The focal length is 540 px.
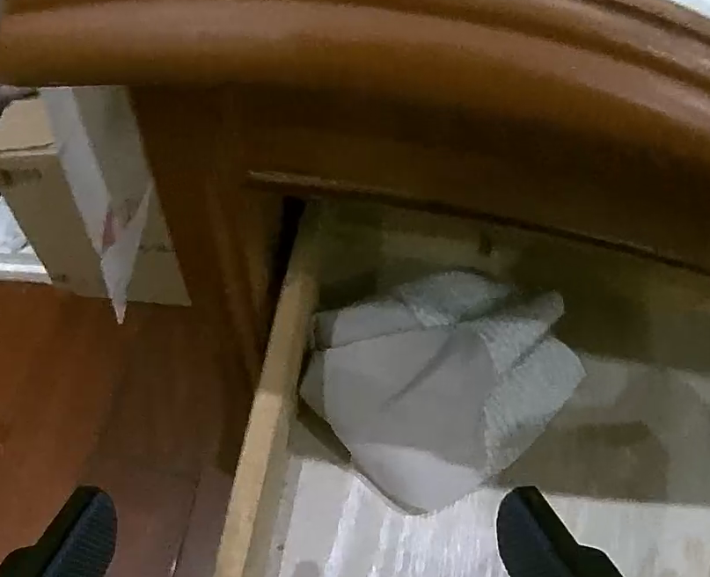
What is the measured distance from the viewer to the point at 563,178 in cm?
13.8

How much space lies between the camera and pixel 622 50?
0.273 ft

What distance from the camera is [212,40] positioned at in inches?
3.48

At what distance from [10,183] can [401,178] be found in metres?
0.436

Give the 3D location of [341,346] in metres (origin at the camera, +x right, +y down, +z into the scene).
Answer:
(-0.006, 0.025, 0.233)

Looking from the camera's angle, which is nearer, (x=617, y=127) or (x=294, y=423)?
(x=617, y=127)

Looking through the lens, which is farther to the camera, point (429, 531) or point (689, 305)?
point (689, 305)

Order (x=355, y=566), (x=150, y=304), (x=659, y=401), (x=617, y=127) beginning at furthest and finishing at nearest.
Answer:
1. (x=150, y=304)
2. (x=659, y=401)
3. (x=355, y=566)
4. (x=617, y=127)

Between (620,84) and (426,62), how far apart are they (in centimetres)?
3.6

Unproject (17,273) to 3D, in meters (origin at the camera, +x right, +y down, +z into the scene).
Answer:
(-0.415, -0.028, 0.578)

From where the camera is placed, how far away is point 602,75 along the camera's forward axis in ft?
0.280

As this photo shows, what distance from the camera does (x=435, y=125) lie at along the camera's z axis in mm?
130

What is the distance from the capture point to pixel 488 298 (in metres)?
0.259

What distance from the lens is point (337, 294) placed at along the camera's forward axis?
0.963ft

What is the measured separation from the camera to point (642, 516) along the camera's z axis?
24.0 cm

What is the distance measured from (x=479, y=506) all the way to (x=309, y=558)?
8.4 cm

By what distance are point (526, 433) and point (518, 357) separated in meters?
0.038

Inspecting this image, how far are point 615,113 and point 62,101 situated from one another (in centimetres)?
15.6

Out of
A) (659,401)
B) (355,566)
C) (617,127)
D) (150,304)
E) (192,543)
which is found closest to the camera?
(617,127)

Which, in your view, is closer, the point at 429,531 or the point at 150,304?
the point at 429,531

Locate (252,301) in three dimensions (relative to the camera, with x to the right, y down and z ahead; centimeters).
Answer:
(-4.2, 0.5, 22.0)

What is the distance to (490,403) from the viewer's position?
229 mm

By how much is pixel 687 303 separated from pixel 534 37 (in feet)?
1.010
